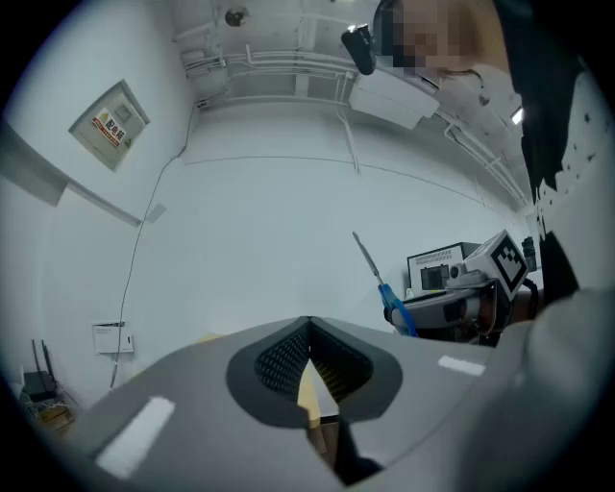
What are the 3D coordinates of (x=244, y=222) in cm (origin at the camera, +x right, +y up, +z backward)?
(-44.6, 15.8, -97.4)

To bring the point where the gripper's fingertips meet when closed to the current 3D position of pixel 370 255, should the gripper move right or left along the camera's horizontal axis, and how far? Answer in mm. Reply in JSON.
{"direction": "right", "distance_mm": 446}

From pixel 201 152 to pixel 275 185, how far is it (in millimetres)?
940

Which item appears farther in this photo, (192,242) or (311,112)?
(311,112)

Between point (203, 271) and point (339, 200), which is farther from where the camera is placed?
point (339, 200)

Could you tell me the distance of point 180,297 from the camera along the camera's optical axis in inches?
31.00

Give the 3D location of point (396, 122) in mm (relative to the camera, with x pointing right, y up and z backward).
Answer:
(1077, 1485, -1282)

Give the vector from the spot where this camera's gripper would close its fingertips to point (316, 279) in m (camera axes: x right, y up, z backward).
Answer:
(0.051, -0.170, -0.810)

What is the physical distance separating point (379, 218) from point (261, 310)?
1087 millimetres

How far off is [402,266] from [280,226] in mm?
967

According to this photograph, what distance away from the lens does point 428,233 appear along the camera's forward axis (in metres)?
1.102

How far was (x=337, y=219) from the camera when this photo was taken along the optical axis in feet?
3.423

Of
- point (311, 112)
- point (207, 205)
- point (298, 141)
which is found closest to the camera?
point (207, 205)

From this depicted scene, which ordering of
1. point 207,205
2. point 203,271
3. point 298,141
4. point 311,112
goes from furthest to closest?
point 311,112, point 298,141, point 207,205, point 203,271

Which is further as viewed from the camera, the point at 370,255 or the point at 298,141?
the point at 298,141

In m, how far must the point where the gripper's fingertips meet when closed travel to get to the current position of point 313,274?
0.829

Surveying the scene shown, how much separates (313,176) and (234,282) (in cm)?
99.8

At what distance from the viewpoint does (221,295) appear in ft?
2.730

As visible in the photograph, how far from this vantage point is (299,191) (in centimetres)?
107.5

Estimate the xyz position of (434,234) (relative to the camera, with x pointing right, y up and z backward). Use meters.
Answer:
(1.199, 0.092, -1.110)

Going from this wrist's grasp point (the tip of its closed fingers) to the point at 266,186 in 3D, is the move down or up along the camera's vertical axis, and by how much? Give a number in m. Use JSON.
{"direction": "up", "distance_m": 0.504}

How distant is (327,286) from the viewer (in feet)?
2.993

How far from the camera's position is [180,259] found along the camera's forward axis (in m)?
0.853

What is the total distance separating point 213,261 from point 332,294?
819 mm

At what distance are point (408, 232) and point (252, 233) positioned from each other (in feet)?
4.084

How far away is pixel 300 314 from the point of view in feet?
2.792

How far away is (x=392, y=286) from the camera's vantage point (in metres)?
0.953
